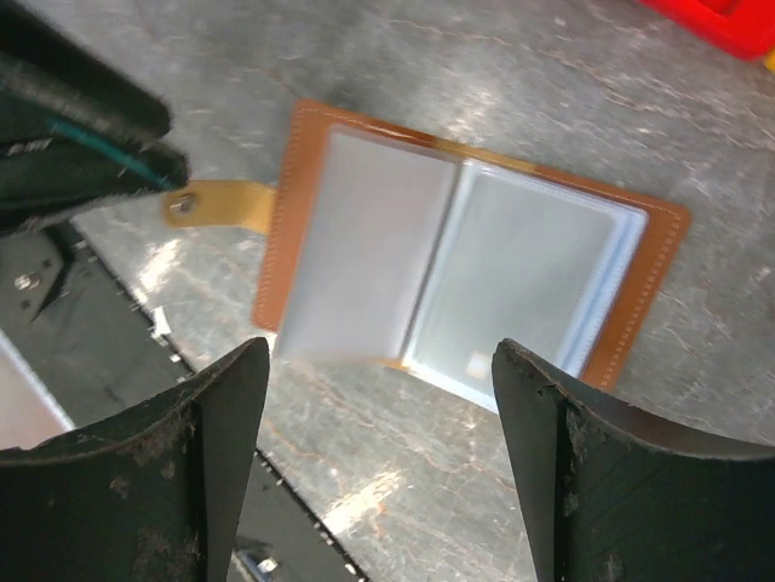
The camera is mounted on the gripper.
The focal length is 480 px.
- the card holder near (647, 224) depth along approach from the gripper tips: 1.9 inches.
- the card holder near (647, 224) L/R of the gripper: Right.
